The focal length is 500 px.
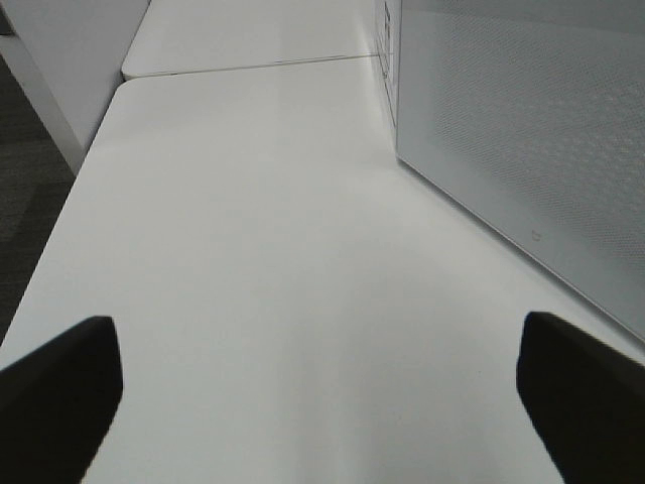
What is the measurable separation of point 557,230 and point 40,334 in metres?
0.432

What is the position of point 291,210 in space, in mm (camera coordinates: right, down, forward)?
(-29, -10, 501)

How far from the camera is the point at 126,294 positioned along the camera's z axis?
448 millimetres

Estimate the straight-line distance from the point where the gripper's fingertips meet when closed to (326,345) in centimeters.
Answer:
28.3

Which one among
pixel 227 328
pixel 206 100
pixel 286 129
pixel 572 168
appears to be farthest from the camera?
pixel 206 100

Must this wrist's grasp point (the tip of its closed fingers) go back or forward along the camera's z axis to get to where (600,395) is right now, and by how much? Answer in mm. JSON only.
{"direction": "back", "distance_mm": 29}

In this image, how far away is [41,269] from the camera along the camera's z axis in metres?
0.477

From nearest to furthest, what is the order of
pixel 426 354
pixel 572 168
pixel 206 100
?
pixel 572 168 → pixel 426 354 → pixel 206 100

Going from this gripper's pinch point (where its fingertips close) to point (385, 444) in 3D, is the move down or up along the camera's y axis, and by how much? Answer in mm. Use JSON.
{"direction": "down", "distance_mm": 120}

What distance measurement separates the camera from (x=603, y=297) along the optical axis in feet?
1.270

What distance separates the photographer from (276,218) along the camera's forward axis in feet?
1.626

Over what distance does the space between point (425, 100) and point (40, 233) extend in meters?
1.294

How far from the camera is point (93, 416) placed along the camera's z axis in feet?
0.351

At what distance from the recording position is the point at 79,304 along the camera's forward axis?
44.6cm

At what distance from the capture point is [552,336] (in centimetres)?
10.7

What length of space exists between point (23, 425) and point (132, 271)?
1.322 feet

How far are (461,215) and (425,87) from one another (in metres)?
0.125

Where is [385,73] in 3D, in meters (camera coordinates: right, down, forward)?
(0.080, -0.182, 0.617)

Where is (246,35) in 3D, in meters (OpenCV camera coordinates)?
(-0.113, -0.282, 0.763)

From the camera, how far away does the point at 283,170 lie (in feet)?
1.785

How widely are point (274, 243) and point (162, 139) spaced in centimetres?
23.0

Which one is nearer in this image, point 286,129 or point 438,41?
point 438,41

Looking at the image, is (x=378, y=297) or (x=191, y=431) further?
(x=378, y=297)

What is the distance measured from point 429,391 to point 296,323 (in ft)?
0.384

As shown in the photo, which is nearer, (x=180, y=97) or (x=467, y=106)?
(x=467, y=106)

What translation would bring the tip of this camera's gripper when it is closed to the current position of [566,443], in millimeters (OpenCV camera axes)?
(51, 14, -18)

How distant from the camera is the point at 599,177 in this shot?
0.332m
